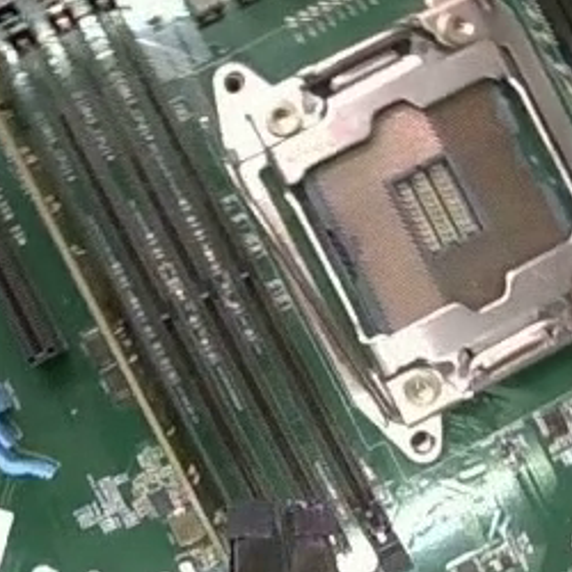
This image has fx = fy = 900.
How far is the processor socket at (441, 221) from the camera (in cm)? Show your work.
True size ≈ 8.3 cm
Edge pixels: (347, 50), (521, 367)
Size in the image = √((521 - 347)² + (367 - 50)²) = 362 px
Depth = focal length × true size / size in the image = 900 × 8.3 / 362 = 20.6 cm
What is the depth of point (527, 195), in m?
0.210
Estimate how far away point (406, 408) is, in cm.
20.5
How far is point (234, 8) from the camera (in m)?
0.212
